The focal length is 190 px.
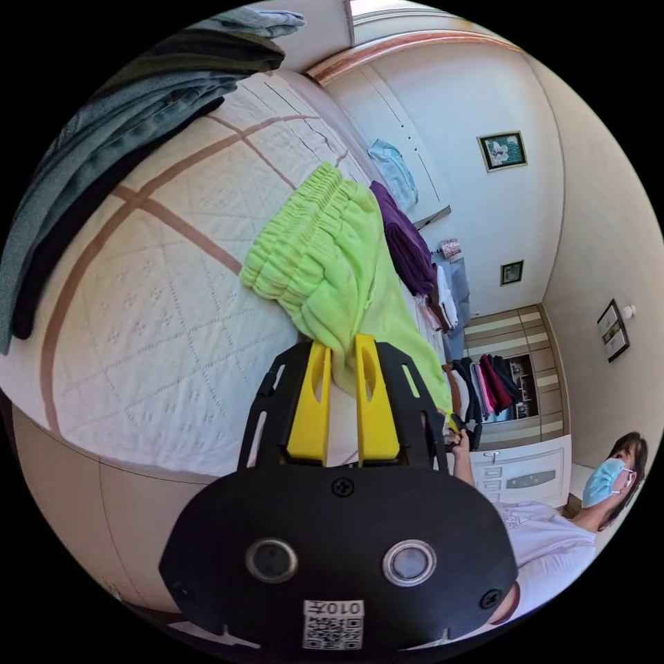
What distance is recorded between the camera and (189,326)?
0.12 metres

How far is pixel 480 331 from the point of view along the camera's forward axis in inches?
155.88

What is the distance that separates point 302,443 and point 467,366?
127.2cm

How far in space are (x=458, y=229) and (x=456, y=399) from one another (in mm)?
2520

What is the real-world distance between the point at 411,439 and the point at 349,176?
0.73 metres

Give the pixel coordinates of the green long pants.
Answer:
[325,263]

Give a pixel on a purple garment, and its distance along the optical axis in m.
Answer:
[408, 249], 0.559 m

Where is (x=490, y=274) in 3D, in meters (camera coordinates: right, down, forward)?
(2.900, -1.181, 2.787)

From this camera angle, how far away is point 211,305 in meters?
0.13

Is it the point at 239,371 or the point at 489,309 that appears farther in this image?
the point at 489,309

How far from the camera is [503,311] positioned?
11.866 ft

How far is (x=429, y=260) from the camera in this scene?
0.72 metres

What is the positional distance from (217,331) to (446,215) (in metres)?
3.03

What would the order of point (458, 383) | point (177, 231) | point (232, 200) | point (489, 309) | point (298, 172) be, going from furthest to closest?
point (489, 309) → point (458, 383) → point (298, 172) → point (232, 200) → point (177, 231)

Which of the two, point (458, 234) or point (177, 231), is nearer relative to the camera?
point (177, 231)

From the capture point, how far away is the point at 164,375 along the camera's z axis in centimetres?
9.9

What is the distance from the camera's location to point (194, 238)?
0.388 ft

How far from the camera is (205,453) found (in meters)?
0.12

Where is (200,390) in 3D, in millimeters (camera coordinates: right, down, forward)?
(-98, 38, 118)

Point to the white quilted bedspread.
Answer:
(159, 311)
